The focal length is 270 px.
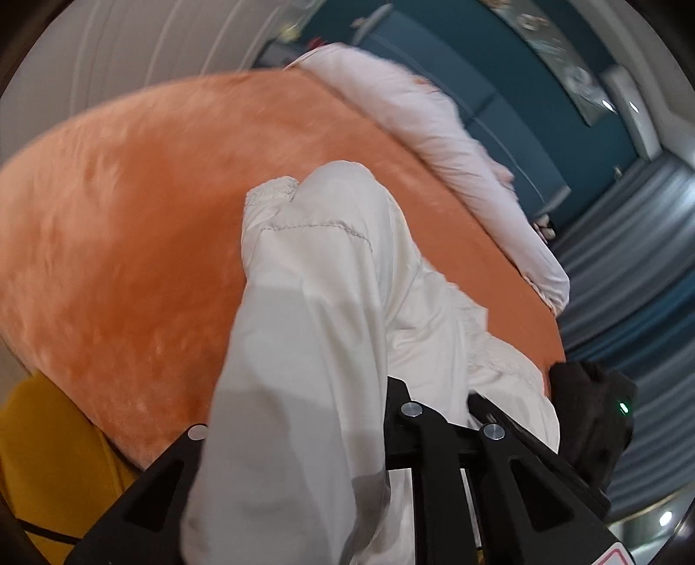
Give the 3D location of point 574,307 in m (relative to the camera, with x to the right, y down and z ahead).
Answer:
(1.651, 0.107, 1.466)

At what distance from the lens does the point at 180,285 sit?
20.7 cm

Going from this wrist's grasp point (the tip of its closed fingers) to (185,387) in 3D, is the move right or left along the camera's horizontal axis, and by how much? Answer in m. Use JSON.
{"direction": "left", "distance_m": 0.126}

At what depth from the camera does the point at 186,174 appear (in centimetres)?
26.4

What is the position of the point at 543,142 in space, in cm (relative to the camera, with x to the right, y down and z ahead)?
(146.5, -113.3, 139.9)

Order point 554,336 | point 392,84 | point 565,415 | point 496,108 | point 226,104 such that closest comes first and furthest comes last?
point 226,104, point 565,415, point 392,84, point 554,336, point 496,108

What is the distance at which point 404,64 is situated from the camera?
4.067ft

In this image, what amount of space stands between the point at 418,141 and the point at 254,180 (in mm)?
790

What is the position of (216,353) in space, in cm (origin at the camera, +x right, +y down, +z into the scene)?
(-11.1, 5.1, 20.1)

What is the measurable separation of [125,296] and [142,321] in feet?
0.093

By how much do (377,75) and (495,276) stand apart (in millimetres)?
852

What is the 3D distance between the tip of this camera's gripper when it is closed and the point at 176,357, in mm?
145

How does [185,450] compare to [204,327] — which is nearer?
[185,450]

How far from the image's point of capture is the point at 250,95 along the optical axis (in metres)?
0.456

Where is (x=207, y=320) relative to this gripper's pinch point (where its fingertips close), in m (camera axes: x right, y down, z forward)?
(-0.122, -0.010, 0.079)

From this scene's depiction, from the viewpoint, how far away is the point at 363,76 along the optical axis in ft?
2.535

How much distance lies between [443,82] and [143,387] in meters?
2.008

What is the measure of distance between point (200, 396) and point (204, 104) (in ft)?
1.583

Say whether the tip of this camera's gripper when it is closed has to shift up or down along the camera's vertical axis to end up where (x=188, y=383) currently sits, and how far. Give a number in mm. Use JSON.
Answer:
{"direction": "down", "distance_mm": 36}

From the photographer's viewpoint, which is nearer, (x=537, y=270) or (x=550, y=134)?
(x=537, y=270)

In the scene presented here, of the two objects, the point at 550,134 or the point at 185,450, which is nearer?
the point at 185,450

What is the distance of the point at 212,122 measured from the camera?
13.27 inches

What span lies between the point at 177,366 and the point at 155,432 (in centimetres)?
5.7

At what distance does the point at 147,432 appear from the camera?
0.439ft

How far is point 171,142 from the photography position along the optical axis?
0.880 ft

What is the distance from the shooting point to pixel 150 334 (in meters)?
0.170

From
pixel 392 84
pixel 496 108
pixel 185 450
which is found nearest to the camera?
pixel 185 450
